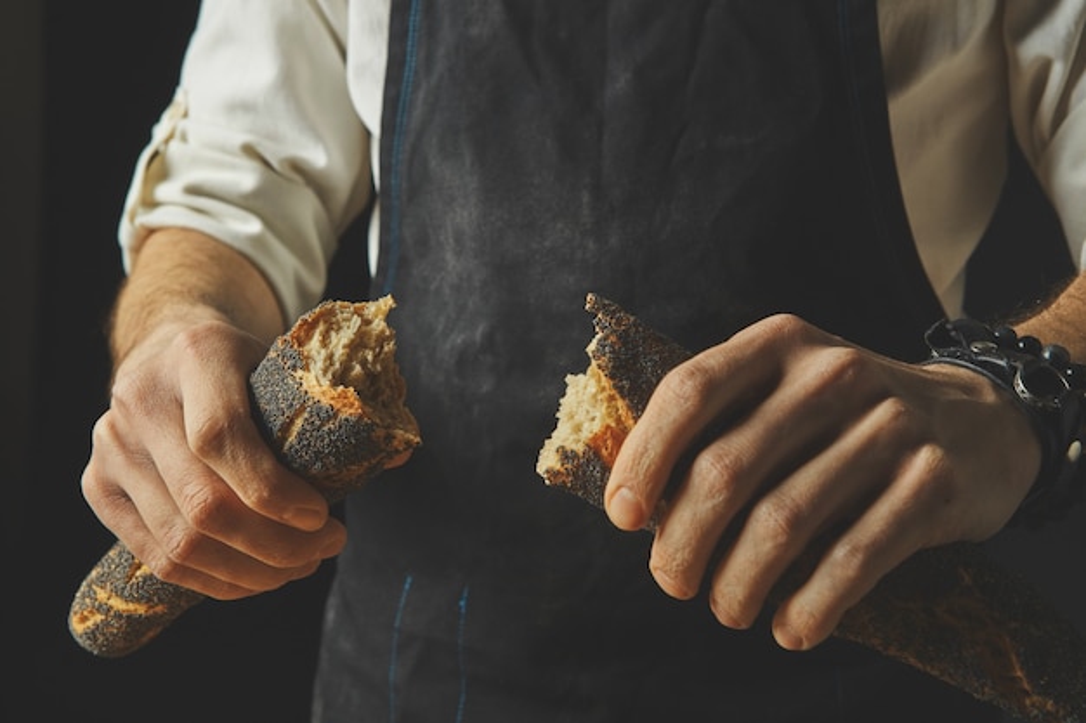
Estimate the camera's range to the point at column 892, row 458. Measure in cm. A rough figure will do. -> ~71cm
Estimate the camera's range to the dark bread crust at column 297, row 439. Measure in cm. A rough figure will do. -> ~77cm
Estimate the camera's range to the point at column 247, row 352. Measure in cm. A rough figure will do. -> ~82cm
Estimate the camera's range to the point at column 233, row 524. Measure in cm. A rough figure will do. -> ~78cm
